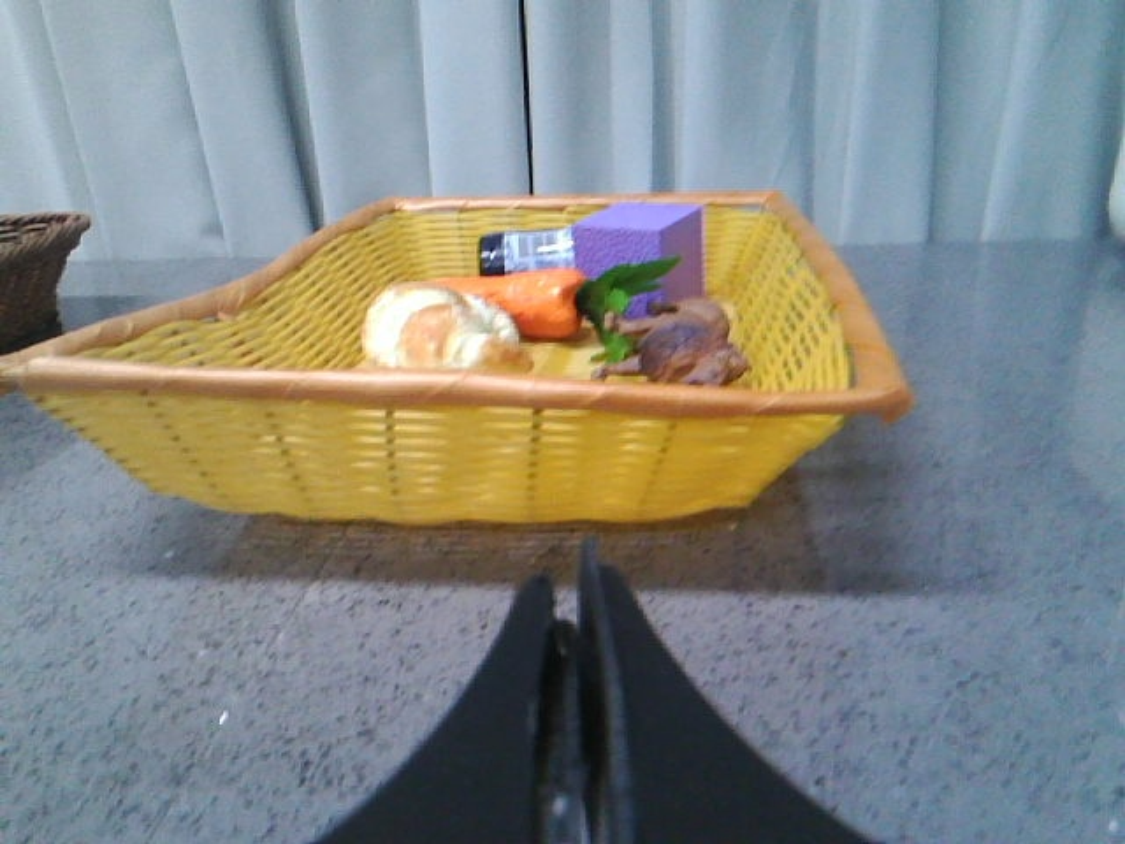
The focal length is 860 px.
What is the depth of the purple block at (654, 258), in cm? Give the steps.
True size ≈ 8.1 cm
Edge pixels: (575, 260), (702, 257)
Size in pixels = sqrt((702 - 575)^2 + (260 - 257)^2) = 127 px
Depth = focal length * true size / size in pixels = 860 * 8.1 / 127 = 54.9 cm
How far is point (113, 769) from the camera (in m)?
0.228
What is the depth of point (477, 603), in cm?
28.6
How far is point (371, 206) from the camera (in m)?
0.588
